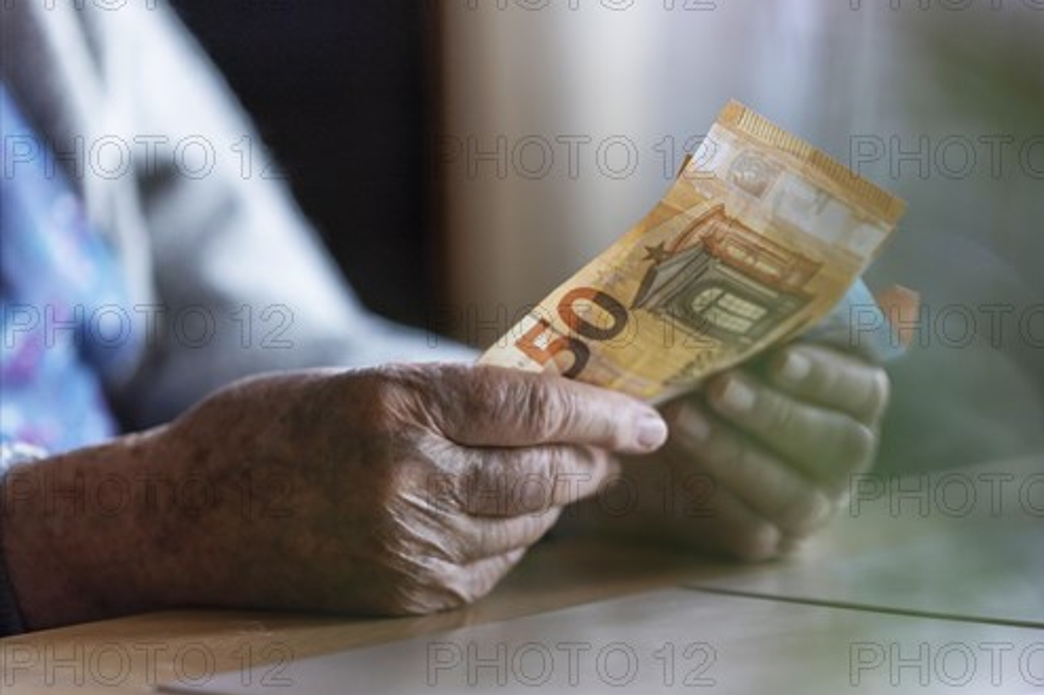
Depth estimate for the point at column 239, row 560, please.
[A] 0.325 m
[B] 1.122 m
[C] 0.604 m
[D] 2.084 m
[C] 0.604 m

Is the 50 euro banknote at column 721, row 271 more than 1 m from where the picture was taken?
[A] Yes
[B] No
[B] No

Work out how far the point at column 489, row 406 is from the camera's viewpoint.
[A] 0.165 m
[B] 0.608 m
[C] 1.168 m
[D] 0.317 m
[B] 0.608 m

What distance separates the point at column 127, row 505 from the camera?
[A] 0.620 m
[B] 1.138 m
[A] 0.620 m

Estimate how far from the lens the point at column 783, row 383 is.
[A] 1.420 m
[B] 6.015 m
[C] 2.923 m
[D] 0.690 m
[D] 0.690 m

